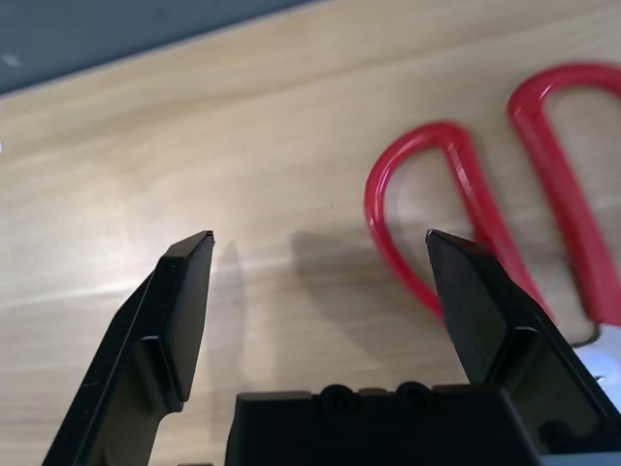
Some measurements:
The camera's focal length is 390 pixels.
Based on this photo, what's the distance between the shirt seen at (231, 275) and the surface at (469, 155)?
I can't see the shirt here.
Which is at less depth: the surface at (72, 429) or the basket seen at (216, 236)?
I don't see the basket anywhere in the frame.
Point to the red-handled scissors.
(484, 222)
